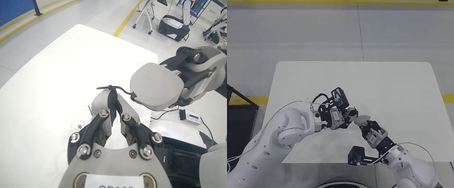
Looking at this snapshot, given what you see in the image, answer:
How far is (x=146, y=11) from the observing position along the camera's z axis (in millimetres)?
1893

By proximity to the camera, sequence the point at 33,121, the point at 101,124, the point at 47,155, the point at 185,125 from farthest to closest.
the point at 185,125 → the point at 33,121 → the point at 47,155 → the point at 101,124

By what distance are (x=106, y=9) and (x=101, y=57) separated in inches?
110.80

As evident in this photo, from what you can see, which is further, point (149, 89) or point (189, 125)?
point (189, 125)

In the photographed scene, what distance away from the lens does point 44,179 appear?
0.206 meters

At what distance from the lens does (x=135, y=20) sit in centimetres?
222.6

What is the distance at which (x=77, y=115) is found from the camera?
302 mm

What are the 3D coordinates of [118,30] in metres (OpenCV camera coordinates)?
(0.051, -1.420, 1.858)

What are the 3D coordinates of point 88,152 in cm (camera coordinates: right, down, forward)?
(-1.8, 4.0, 5.7)

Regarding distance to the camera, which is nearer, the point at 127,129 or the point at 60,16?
the point at 127,129

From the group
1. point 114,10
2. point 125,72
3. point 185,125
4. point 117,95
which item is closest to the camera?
point 117,95

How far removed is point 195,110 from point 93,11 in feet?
10.253

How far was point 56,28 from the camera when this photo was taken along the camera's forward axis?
150.7cm

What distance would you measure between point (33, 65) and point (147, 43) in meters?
2.041

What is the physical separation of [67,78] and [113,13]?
9.185 feet

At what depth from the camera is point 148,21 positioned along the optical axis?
2.310 metres

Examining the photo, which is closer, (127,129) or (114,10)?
(127,129)

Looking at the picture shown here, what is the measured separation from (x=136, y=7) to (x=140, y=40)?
203.0 cm

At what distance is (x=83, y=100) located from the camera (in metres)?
0.330

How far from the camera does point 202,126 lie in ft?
3.630

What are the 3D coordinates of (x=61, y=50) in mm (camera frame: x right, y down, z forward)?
(-281, -226, 427)

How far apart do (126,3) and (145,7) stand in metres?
1.562

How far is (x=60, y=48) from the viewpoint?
0.431 m
